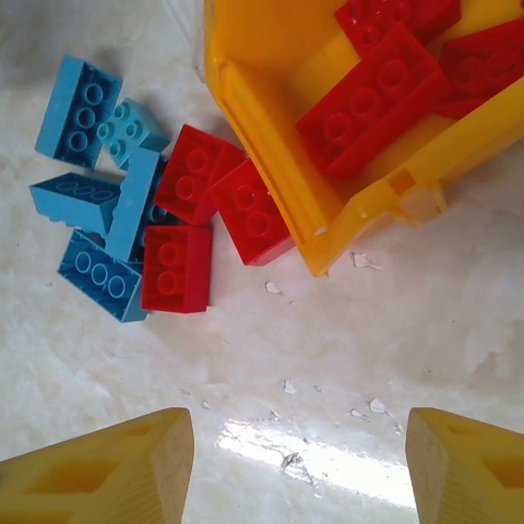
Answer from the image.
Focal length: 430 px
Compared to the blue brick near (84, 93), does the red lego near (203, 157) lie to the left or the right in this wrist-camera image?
right
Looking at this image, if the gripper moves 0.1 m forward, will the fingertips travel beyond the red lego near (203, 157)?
Nope
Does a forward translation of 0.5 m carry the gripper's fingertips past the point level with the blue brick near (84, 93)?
Yep
